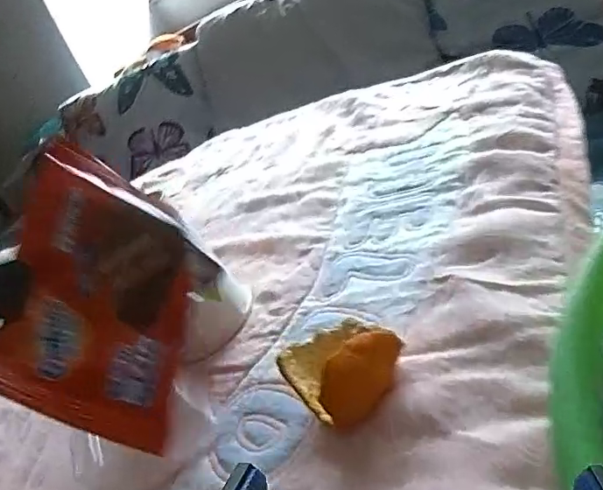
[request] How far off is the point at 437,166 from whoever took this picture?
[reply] roughly 353 mm
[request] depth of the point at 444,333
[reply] roughly 222 mm
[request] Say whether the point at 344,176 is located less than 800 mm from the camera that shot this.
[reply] yes
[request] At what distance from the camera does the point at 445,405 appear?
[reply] roughly 191 mm
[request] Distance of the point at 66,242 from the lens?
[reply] roughly 198 mm
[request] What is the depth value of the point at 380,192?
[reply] roughly 362 mm
